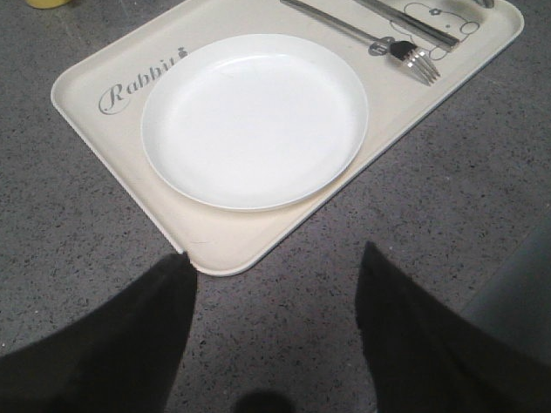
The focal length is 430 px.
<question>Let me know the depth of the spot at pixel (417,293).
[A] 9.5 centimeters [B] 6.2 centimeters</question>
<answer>[A] 9.5 centimeters</answer>
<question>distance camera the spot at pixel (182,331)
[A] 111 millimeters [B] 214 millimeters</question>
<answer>[A] 111 millimeters</answer>
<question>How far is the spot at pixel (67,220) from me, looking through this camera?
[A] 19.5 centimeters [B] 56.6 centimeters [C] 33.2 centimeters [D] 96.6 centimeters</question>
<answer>[C] 33.2 centimeters</answer>
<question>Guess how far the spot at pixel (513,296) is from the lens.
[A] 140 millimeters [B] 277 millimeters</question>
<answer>[B] 277 millimeters</answer>
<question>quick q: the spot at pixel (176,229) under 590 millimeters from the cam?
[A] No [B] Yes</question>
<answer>[B] Yes</answer>
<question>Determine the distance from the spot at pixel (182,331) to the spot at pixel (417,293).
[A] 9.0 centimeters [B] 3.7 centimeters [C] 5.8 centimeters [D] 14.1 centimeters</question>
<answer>[C] 5.8 centimeters</answer>
